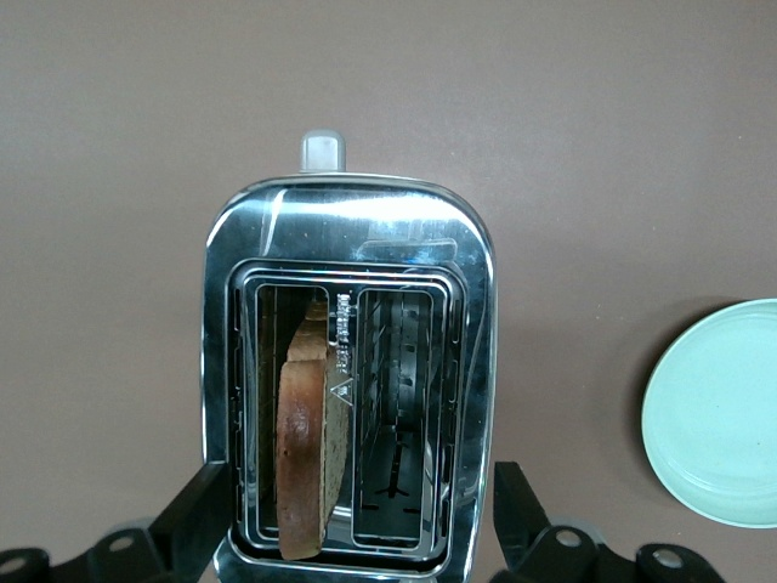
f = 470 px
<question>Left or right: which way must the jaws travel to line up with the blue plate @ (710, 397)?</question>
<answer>Right</answer>
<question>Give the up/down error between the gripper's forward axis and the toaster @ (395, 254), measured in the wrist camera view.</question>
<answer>Up by 7.7 cm</answer>
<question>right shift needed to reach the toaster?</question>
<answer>Yep</answer>
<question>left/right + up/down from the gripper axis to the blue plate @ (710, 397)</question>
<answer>Right by 28.6 cm, down by 4.6 cm</answer>
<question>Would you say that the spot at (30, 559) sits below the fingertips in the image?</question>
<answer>Yep</answer>
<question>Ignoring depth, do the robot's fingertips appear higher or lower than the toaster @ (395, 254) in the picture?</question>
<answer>Lower</answer>
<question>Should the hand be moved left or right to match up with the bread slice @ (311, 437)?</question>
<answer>Left</answer>
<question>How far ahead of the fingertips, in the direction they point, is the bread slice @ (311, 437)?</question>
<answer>4.2 cm</answer>
